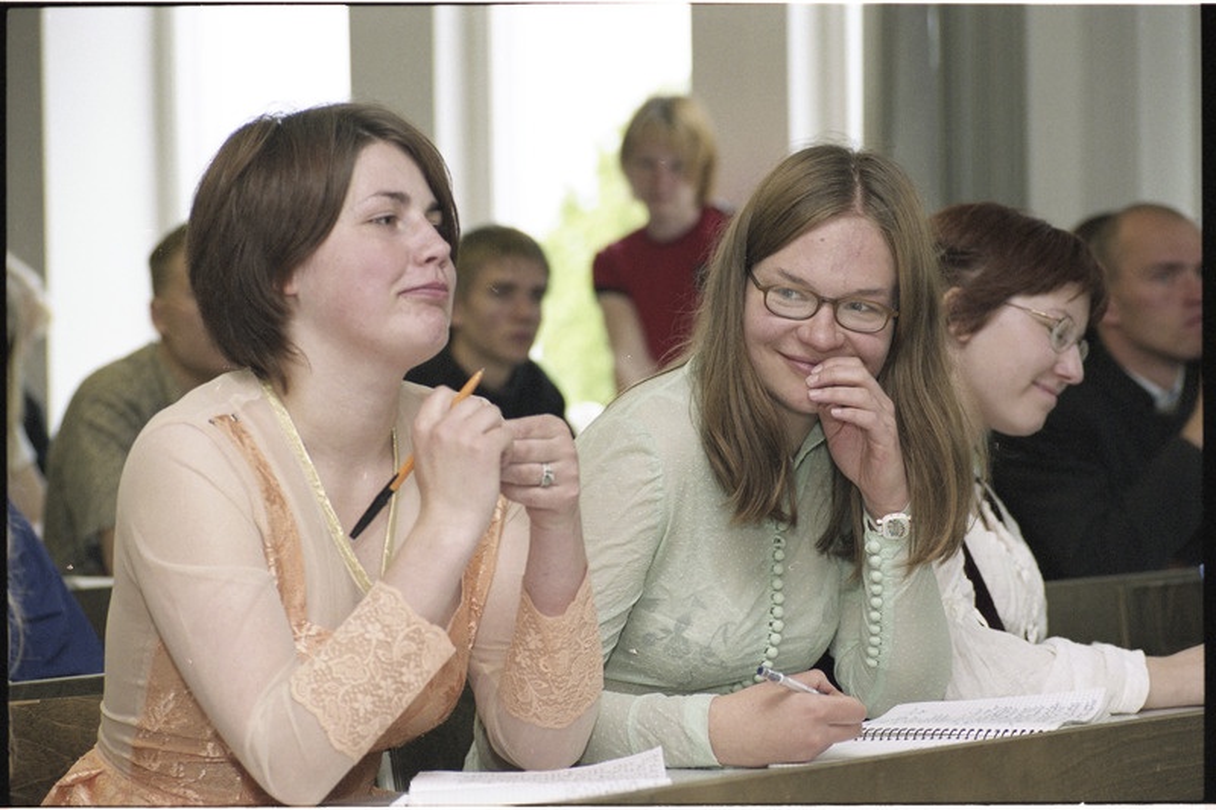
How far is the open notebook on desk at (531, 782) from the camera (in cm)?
316.4
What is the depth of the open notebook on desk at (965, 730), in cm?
340.8
